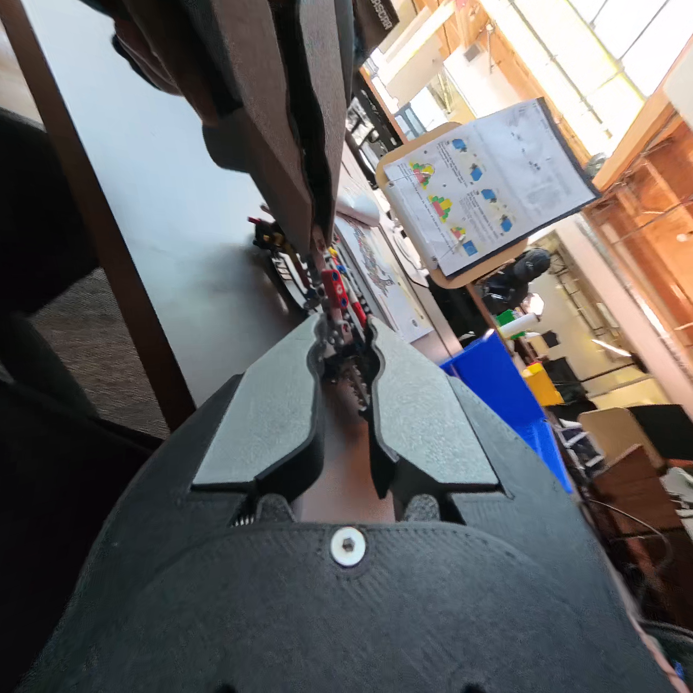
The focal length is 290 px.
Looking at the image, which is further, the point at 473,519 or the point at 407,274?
the point at 407,274

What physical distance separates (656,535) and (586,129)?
6673 mm

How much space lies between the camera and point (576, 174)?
2.275 feet

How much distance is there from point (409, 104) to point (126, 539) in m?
3.476

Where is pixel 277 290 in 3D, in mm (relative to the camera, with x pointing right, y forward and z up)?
(-61, 257, 49)

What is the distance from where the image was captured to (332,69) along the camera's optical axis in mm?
131

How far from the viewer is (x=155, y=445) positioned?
0.839 feet

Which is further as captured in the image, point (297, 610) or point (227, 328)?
point (227, 328)

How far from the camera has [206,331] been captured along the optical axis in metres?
0.180

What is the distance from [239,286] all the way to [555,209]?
756mm

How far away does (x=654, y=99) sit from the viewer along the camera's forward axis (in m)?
2.983

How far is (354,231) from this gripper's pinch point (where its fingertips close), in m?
0.394

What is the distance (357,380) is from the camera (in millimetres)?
235

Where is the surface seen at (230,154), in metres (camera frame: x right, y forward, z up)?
(-0.056, 0.140, 0.092)

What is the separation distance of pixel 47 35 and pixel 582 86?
7357 mm

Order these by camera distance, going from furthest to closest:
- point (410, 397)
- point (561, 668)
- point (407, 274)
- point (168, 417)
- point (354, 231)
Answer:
point (407, 274), point (354, 231), point (168, 417), point (410, 397), point (561, 668)

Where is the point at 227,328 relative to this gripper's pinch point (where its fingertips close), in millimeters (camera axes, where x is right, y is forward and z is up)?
(-79, 42, -2)

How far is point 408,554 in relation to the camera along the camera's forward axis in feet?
0.160

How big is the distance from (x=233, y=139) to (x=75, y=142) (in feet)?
0.442

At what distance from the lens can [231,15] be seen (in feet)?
0.320

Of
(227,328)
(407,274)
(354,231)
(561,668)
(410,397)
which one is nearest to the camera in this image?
(561,668)

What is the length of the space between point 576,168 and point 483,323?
114.3 cm

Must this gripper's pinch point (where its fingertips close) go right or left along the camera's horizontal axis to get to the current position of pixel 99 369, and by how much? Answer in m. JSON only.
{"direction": "left", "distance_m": 0.618}

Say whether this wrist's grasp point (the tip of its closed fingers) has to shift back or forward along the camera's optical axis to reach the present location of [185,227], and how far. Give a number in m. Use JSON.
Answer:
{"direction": "forward", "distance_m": 0.055}

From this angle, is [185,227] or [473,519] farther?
[185,227]

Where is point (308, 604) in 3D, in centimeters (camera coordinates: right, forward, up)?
(-0.6, 4.3, -3.8)

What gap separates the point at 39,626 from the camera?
0.451ft
